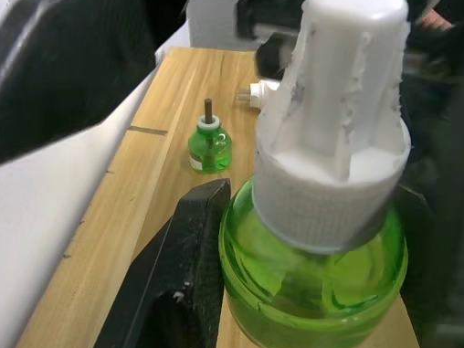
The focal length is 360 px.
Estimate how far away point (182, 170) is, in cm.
35.6
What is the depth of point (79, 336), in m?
0.230
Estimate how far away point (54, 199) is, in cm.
27.6
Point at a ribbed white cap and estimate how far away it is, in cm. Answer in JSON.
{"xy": [344, 118], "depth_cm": 5.4}
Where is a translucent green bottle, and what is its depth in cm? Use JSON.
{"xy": [312, 283], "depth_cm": 6.6}
